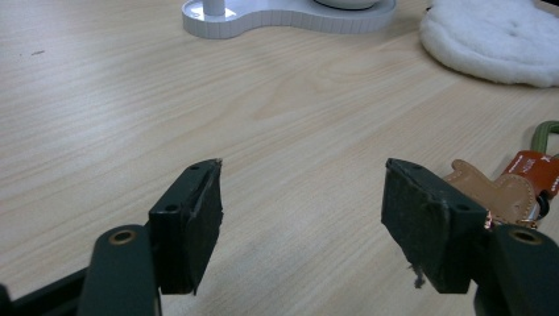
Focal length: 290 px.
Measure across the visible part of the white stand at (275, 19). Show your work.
Actual size ~ 21.3 cm
Edges: (183, 19), (390, 19)
Size in the image = 390 - 183 = 207 px
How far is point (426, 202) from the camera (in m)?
0.074
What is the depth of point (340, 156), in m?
0.174
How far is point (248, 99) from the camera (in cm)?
20.2
